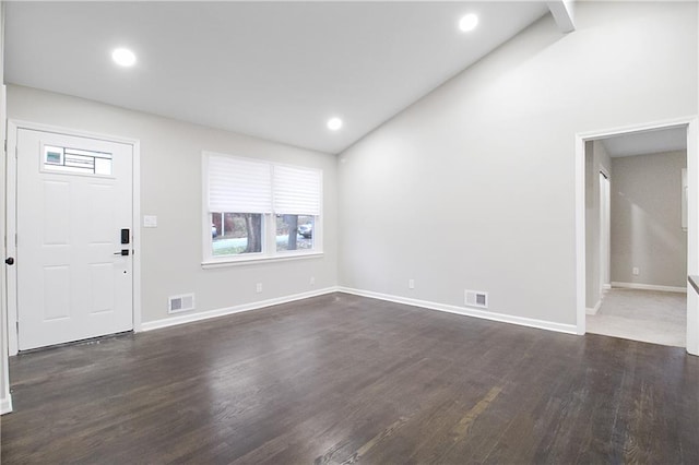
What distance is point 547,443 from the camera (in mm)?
1879

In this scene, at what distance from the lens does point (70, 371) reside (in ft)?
9.38

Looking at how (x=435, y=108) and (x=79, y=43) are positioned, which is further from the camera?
(x=435, y=108)

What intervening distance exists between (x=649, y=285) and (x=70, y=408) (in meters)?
8.46

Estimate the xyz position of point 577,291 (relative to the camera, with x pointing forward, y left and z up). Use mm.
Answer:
(3705, -2484, -649)

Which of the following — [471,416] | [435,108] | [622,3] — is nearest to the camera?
[471,416]

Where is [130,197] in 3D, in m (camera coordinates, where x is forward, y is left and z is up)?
(3.89, 2.51, 0.41)

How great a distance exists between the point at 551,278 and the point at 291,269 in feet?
12.0

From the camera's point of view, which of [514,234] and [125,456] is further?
[514,234]

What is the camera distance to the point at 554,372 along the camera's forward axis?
2.78 m

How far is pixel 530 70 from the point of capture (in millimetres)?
4008

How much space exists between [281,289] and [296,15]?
3.74 metres

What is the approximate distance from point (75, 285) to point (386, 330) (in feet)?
11.0

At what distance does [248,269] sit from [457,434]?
3.72 meters

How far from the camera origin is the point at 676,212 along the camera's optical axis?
6.06m

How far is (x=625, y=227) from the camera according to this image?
661cm

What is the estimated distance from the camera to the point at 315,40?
344cm

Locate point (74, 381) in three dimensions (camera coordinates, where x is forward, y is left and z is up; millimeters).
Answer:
(2684, 2170, -1178)

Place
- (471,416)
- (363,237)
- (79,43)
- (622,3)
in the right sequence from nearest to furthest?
(471,416), (79,43), (622,3), (363,237)

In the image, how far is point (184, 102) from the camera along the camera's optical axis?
392 cm

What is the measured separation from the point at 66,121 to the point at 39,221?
1.04 meters

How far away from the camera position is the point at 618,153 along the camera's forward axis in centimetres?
639

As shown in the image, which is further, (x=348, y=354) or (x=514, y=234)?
(x=514, y=234)
